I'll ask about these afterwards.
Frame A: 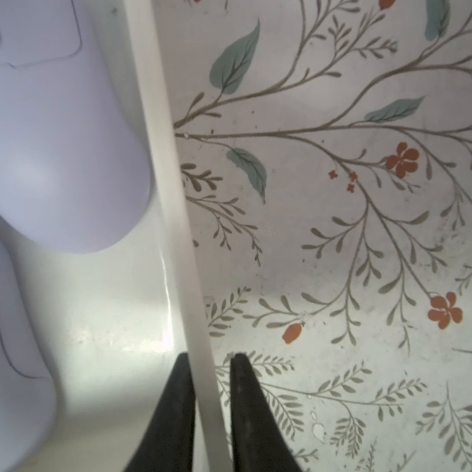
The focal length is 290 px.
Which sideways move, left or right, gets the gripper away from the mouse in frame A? Right.
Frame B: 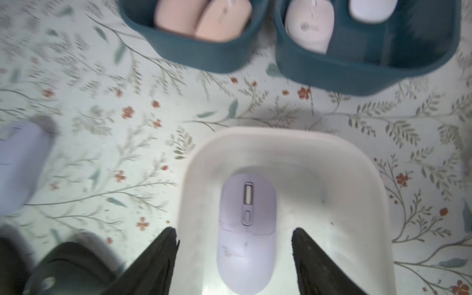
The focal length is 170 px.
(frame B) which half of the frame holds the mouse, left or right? Right.
